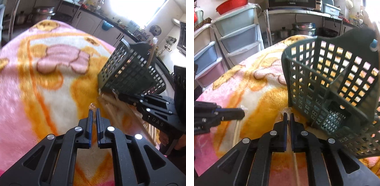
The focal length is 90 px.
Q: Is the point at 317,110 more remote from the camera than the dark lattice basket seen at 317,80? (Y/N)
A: Y
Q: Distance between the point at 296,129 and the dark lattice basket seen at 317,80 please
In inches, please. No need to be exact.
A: 2 inches
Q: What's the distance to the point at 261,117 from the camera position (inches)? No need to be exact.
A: 6 inches
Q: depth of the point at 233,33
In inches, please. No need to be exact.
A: 17 inches
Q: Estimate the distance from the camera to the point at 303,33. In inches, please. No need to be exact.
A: 29 inches
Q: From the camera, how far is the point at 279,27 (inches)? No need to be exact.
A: 34 inches
